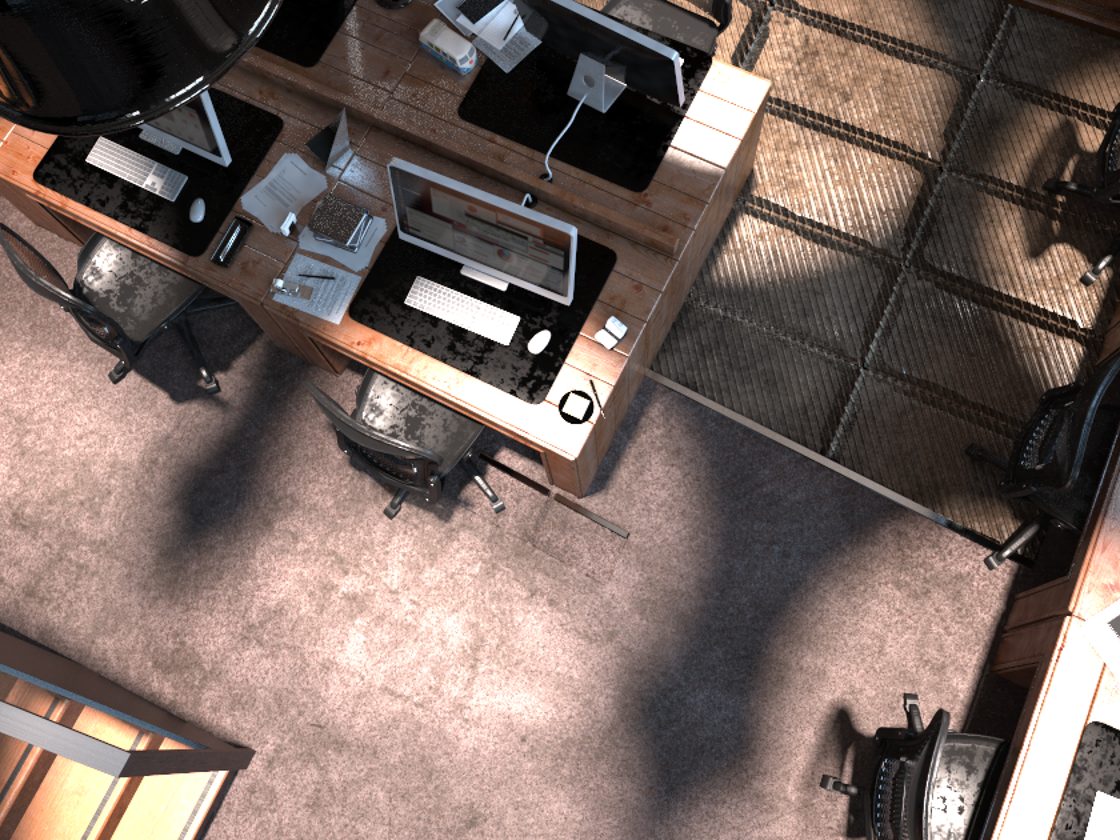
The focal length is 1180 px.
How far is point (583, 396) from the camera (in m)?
4.328
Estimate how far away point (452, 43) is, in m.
4.792
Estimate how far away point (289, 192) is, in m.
4.742
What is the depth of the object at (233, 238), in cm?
467.5
